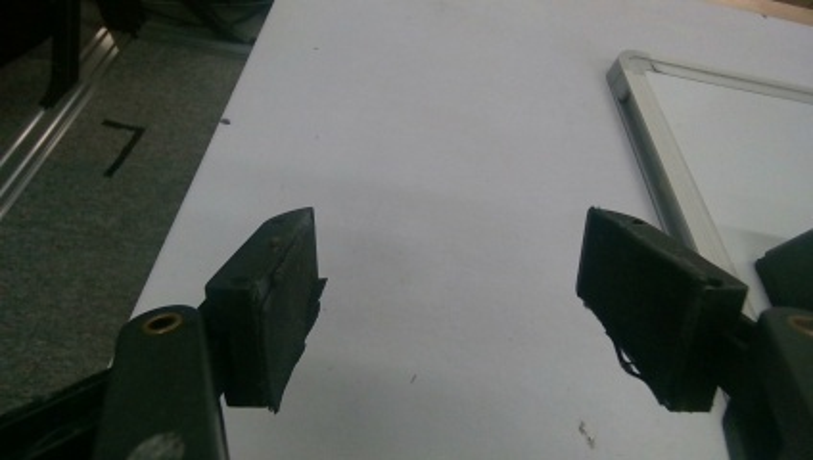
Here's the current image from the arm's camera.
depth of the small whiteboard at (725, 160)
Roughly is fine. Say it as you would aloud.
nine inches

